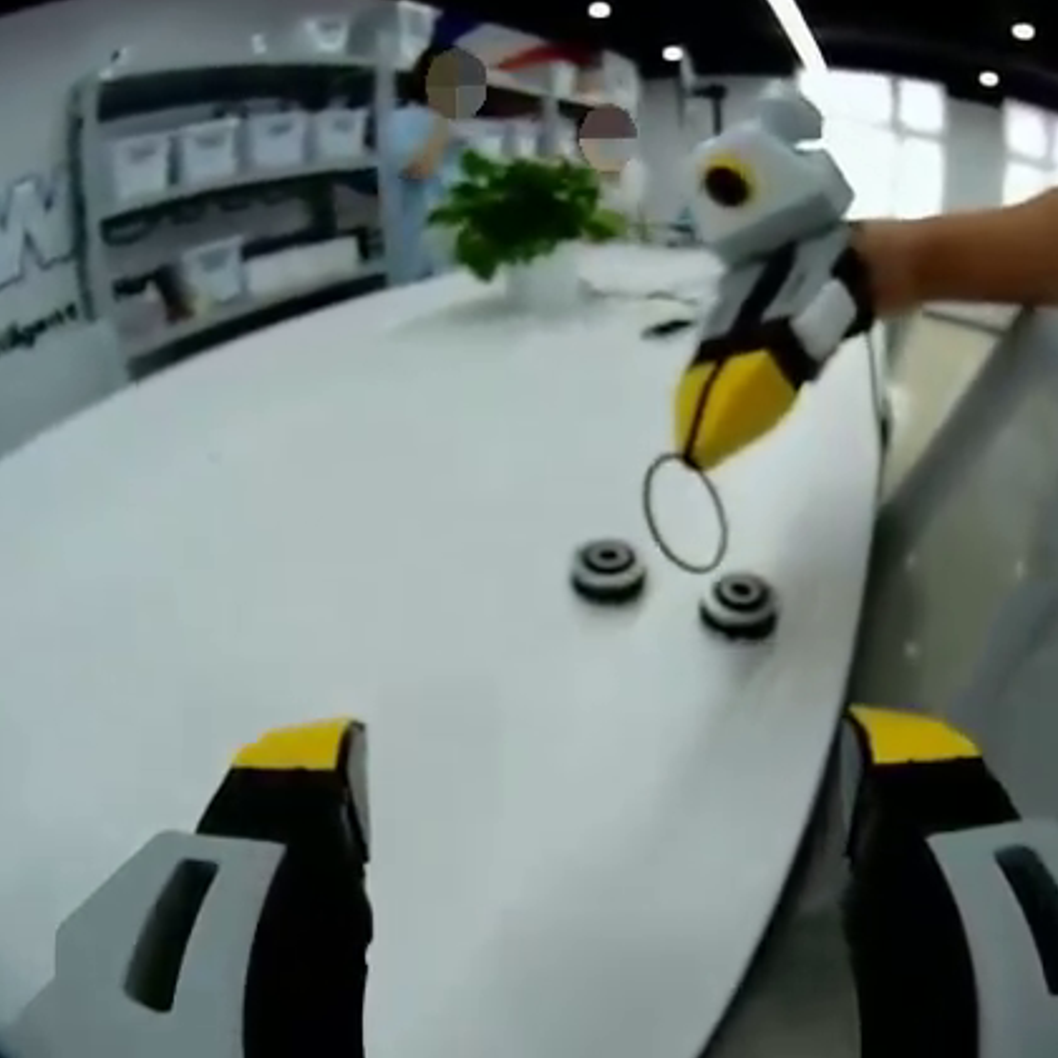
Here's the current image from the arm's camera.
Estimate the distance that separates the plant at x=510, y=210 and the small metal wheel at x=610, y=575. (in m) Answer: roughly 0.738 m
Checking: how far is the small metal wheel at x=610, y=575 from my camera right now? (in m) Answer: About 0.286 m from the camera.
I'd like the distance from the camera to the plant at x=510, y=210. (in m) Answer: It's roughly 0.811 m from the lens.
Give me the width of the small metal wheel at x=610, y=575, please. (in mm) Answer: My estimate is 40 mm.
